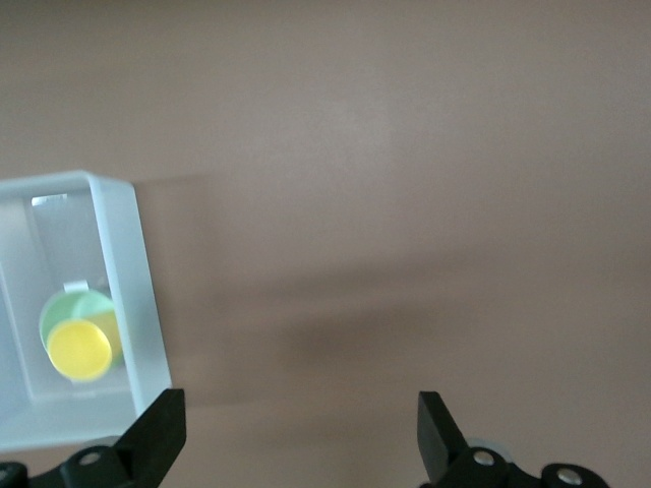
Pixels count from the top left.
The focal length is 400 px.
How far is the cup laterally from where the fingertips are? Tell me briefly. Approximately 30.2 centimeters left.
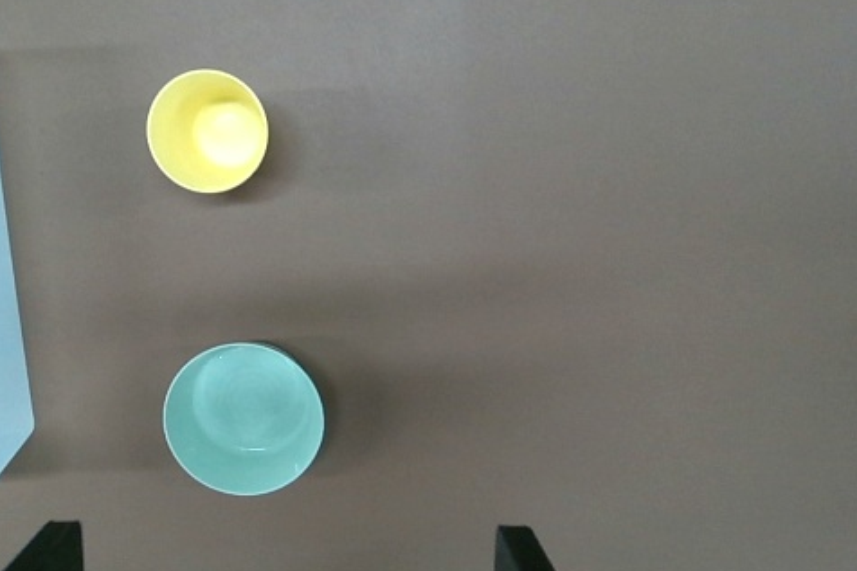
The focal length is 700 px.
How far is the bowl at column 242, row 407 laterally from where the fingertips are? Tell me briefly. Approximately 6.8 centimeters left.
